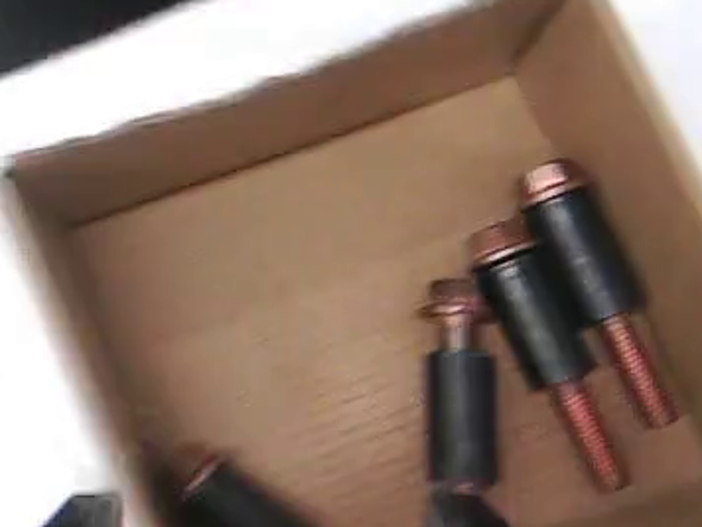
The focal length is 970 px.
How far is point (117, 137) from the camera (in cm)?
22.9
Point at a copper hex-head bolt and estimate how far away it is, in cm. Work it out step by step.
Location: (511, 277)
Endpoints: (487, 227), (617, 488)
Apparent size = sqrt((617 - 487)^2 + (488 - 227)^2) = 292 px
Physical size ≈ 7.6 cm
Depth = focal length * physical size / apparent size = 970 * 7.6 / 292 = 25.2 cm
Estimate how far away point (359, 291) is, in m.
0.263
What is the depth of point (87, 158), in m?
0.234
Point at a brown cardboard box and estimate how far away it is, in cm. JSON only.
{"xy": [239, 249], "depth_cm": 26.4}
